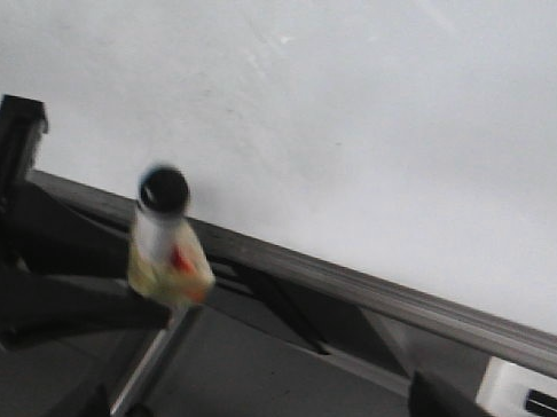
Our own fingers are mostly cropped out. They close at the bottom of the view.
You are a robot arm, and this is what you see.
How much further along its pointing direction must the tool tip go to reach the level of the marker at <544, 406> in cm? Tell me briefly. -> 21.6 cm ahead.
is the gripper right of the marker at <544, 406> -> No.
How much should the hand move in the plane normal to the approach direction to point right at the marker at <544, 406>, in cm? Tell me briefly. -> Move 19.2 cm right and 14.9 cm down.
